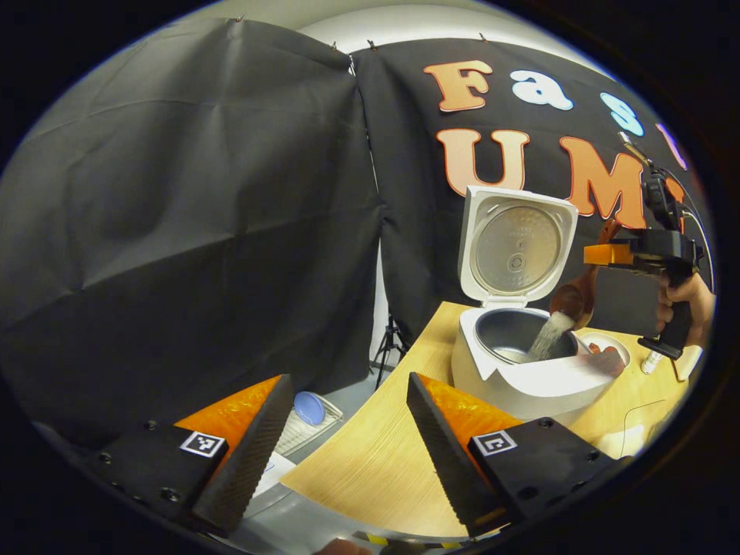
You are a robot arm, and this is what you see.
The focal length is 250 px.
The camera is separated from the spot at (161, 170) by 29.4 centimetres.
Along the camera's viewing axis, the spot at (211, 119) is 34.9 centimetres out.
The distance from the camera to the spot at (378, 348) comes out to 132.6 centimetres.
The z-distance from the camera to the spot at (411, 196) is 94.4 centimetres.
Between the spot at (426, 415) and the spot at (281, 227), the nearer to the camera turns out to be the spot at (426, 415).
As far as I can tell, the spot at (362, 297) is 106.2 centimetres from the camera.
